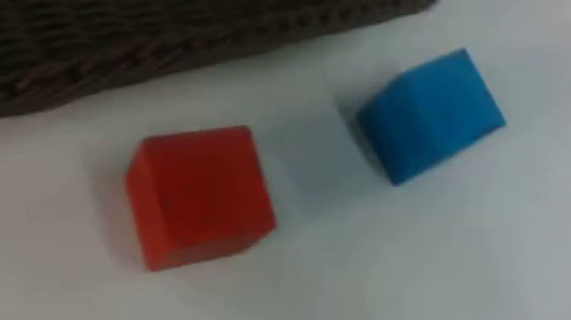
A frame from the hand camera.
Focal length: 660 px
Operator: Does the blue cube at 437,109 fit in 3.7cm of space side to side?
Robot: No.
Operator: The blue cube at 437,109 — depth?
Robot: Around 34.5cm.
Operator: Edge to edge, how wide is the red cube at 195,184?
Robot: Around 6.3cm.
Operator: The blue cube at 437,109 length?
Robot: Around 6.8cm.
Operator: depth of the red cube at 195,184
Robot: Around 28.0cm.
